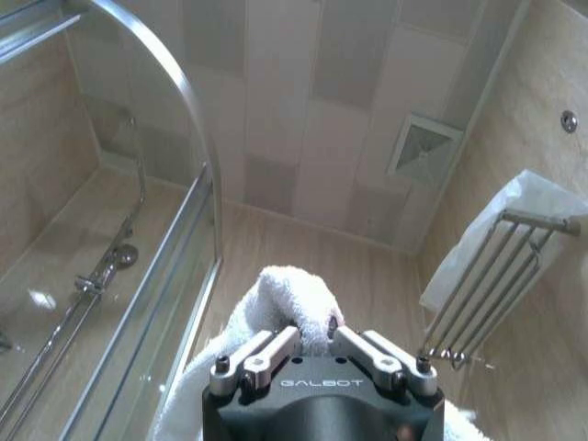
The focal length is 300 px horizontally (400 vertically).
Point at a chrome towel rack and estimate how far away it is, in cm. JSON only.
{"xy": [503, 266], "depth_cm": 83.4}
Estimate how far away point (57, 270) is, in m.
1.339
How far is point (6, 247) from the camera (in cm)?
127.9
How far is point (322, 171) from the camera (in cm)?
156.6
